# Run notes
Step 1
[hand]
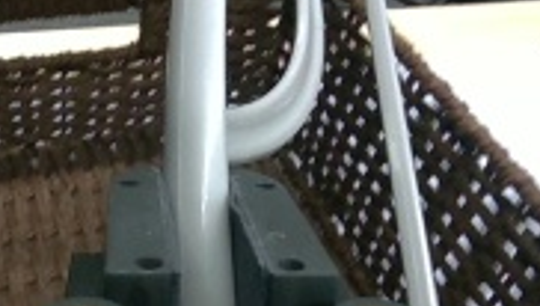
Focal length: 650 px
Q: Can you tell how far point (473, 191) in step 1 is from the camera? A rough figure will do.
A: 27cm.
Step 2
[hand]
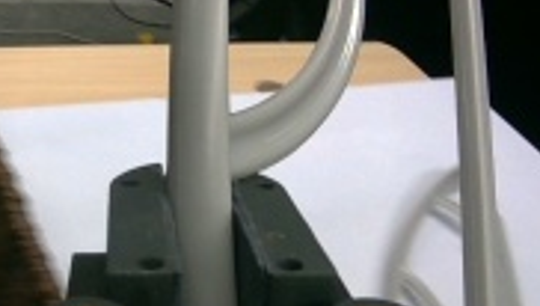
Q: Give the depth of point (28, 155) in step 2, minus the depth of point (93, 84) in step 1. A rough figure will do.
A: 7cm.
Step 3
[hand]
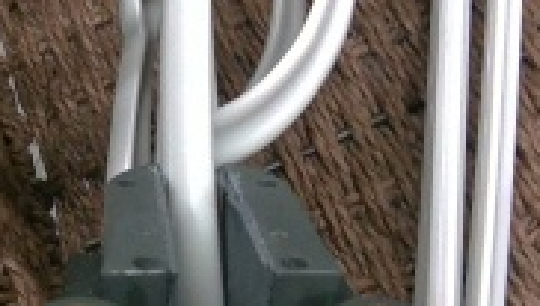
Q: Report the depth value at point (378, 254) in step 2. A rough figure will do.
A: 50cm.
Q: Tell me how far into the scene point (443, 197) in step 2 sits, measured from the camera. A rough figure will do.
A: 59cm.
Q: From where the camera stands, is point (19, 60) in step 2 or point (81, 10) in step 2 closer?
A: Point (19, 60) in step 2.
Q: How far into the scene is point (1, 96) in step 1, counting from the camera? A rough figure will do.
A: 31cm.
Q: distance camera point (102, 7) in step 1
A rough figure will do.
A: 30cm.
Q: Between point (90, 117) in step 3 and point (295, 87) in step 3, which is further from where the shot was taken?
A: Point (90, 117) in step 3.
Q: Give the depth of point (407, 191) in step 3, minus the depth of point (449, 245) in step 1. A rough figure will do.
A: -8cm.
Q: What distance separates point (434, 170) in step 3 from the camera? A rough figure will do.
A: 20cm.
